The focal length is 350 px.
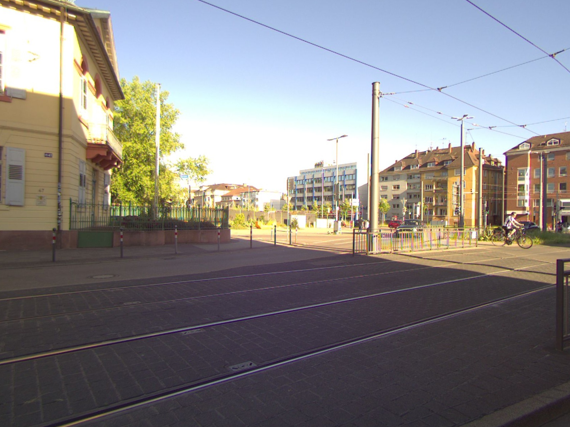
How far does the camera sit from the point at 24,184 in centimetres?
1281

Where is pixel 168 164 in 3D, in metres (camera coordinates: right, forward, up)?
(-19.32, 58.00, 7.76)

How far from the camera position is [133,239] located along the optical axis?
15055mm

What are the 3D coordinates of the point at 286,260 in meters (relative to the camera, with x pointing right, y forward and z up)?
(0.03, 10.37, -1.34)

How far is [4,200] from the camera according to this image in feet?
40.8

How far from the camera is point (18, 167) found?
1262 centimetres

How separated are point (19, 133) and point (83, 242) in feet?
14.7

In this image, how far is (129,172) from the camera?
50.5 metres

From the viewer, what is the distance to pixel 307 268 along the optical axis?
9281 mm

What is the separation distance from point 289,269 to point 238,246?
22.4ft

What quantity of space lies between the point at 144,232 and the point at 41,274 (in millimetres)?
7362

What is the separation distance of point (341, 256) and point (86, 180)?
41.8ft

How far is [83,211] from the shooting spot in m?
16.1

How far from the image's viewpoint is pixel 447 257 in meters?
12.4

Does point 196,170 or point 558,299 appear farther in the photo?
point 196,170

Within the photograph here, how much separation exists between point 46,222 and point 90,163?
486 centimetres

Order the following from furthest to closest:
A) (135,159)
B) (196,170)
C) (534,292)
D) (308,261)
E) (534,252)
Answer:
(196,170) > (135,159) > (534,252) > (308,261) > (534,292)

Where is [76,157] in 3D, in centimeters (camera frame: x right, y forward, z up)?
(-895, 1489, 232)

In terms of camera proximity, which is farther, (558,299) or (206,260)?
(206,260)

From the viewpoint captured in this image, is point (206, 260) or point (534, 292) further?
point (206, 260)

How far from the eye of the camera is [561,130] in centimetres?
8109

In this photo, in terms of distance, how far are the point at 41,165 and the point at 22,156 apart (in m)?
0.66

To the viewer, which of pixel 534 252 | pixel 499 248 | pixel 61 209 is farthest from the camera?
pixel 499 248
